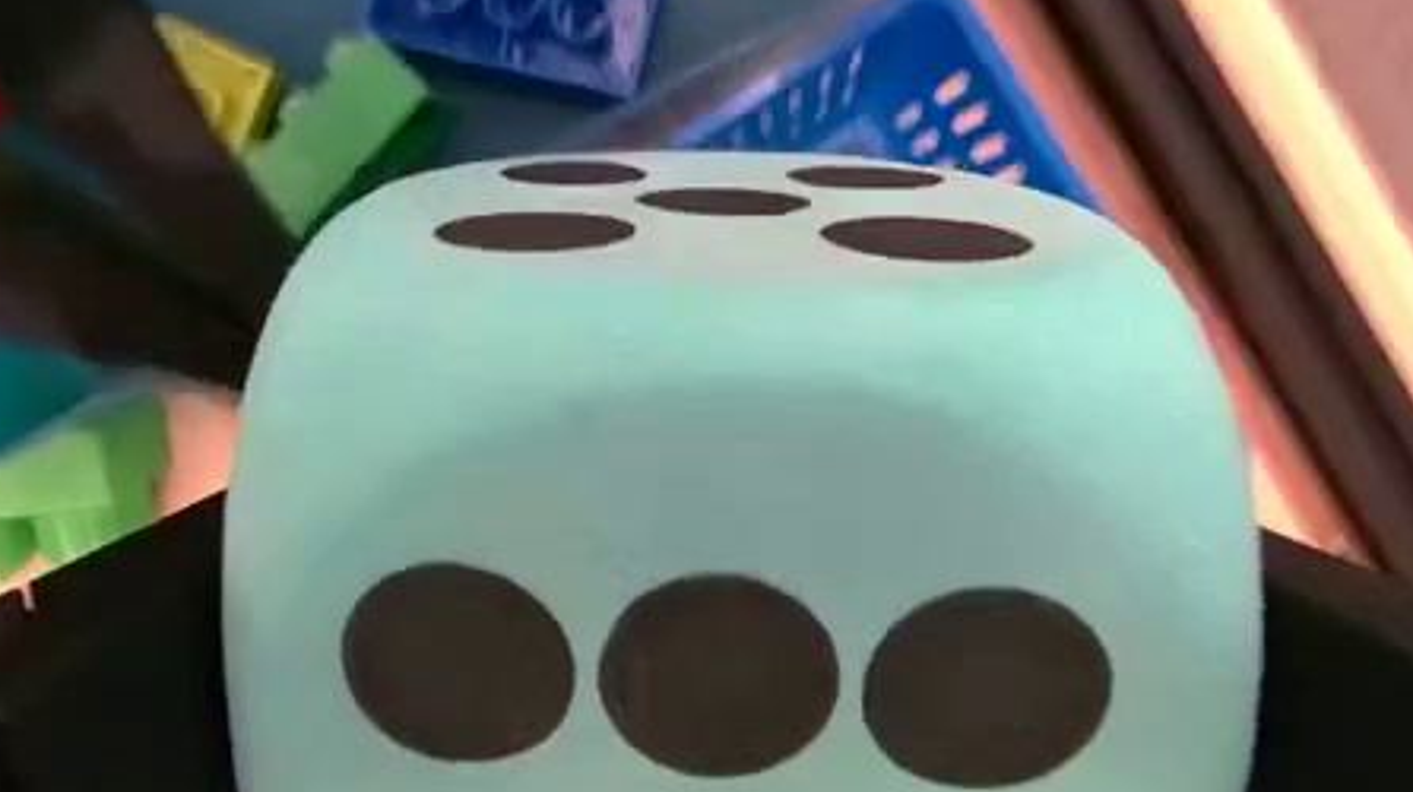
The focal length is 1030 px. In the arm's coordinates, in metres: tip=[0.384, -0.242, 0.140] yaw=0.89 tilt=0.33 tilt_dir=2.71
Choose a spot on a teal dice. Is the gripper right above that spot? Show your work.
Teal dice: at (739, 587)
Spot straight below the gripper: (709, 508)
Gap right in the image ≈ 0.002 m
Gap up in the image ≈ 0.003 m
Image right, in the arm's axes = (cos(yaw), sin(yaw)) = (cos(0.89), sin(0.89)) = (0.629, 0.777)
Image up, in the arm's axes = (-sin(yaw), cos(yaw)) = (-0.777, 0.629)
Move = gap right × image right + gap up × image up = 0.002 × (0.629, 0.777) + 0.003 × (-0.777, 0.629) = (-0.001, 0.003) m
Target = tip + move = (0.384, -0.242) + (-0.001, 0.003) = (0.383, -0.239) m
Length of the move = √((-0.001)² + 0.003²) = 0.003 m
Lined up (within 0.02 m)? 0.003 < 0.02, so yes
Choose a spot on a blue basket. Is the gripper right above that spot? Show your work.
Blue basket: at (907, 96)
Spot straight below the gripper: (709, 508)
Gap right in the image ≈ 0.045 m
Gap up in the image ≈ 0.066 m
Image right, in the arm's axes = (cos(yaw), sin(yaw)) = (cos(0.89), sin(0.89)) = (0.629, 0.777)
Image up, in the arm's axes = (-sin(yaw), cos(yaw)) = (-0.777, 0.629)
Move = gap right × image right + gap up × image up = 0.045 × (0.629, 0.777) + 0.066 × (-0.777, 0.629) = (-0.023, 0.076) m
Target = tip + move = (0.384, -0.242) + (-0.023, 0.076) = (0.361, -0.166) m
Length of the move = √((-0.023)² + 0.076²) = 0.079 m
Lined up (within 0.02 m)? 0.079 ≥ 0.02, so no
